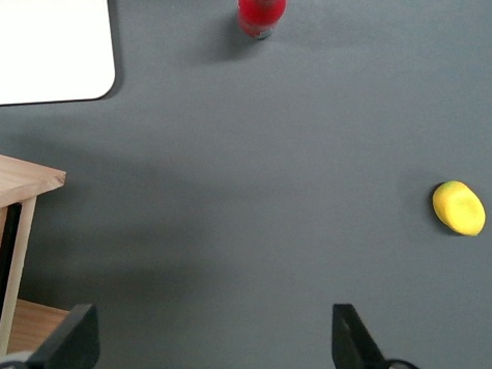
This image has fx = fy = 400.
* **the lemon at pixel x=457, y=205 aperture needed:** 0.055m.
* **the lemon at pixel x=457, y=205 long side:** 0.082m.
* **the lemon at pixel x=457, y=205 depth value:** 0.546m.
